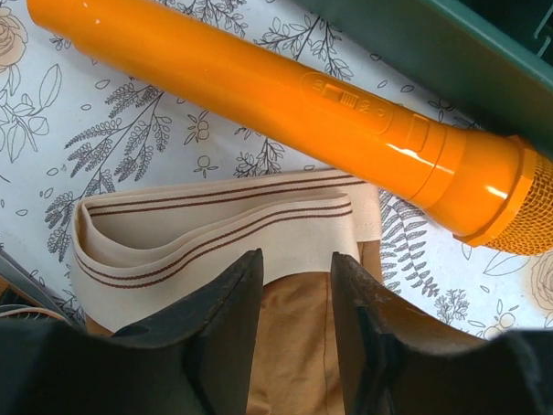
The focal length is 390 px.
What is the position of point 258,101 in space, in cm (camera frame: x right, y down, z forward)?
(-0.7, -4.1, 15.4)

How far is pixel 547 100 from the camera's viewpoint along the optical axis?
112 mm

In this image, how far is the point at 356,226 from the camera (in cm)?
18.1

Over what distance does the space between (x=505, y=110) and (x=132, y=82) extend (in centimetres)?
16.0

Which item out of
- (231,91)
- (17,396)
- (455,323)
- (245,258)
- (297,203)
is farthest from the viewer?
(455,323)

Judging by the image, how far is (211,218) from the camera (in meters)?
0.184

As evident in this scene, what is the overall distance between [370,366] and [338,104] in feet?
0.352

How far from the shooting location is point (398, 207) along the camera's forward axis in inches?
7.48

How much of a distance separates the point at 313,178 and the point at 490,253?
9.8 cm

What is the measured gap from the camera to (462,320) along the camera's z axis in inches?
7.73

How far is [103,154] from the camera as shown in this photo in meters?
0.190

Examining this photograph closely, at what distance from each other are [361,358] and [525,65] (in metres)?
0.087

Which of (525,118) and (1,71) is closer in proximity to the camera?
(525,118)

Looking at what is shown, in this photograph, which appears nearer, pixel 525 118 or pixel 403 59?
pixel 525 118

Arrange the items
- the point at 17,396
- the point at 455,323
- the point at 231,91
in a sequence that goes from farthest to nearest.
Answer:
1. the point at 455,323
2. the point at 231,91
3. the point at 17,396

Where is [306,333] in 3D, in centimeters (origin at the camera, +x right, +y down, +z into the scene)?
(1.5, 6.2, 19.2)

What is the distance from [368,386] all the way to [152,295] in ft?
0.380

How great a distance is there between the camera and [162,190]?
0.623 feet

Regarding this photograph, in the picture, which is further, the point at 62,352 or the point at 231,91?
the point at 231,91

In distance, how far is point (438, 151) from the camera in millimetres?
148

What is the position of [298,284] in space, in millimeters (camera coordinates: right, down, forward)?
(11, 37, 187)

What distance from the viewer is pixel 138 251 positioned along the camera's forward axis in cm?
16.9

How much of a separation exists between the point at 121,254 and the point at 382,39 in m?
0.139
